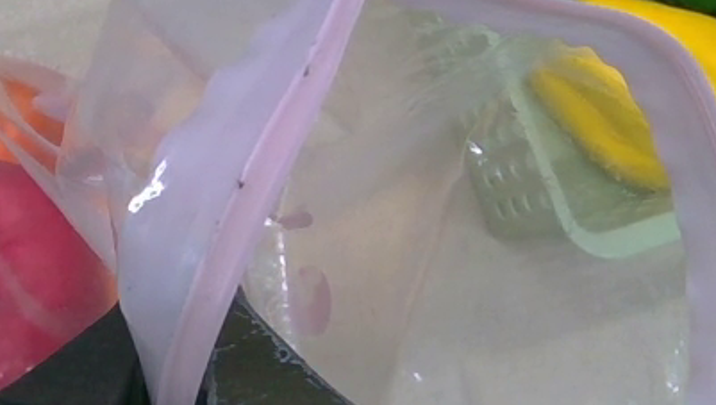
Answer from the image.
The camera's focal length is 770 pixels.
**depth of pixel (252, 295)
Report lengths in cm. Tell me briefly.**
The z-distance from the camera to pixel (252, 295) is 35.0 cm.

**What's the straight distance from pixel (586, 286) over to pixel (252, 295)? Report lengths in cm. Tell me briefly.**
The direct distance between pixel (586, 286) and pixel (252, 295) works out to 16.0 cm.

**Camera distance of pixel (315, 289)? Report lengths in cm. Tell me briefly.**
From the lens, pixel (315, 289) is about 35.7 cm away.

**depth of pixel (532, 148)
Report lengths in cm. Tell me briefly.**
The camera is separated from pixel (532, 148) by 30.4 cm.

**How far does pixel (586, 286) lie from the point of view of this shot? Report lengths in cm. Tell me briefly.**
The z-distance from the camera to pixel (586, 286) is 39.0 cm.

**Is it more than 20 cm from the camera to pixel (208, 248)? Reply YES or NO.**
NO

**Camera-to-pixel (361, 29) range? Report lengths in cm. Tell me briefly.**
From the viewpoint of this photo, pixel (361, 29) is 37.9 cm away.

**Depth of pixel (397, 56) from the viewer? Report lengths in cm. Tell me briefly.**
Seen from the camera, pixel (397, 56) lies at a depth of 38.2 cm.

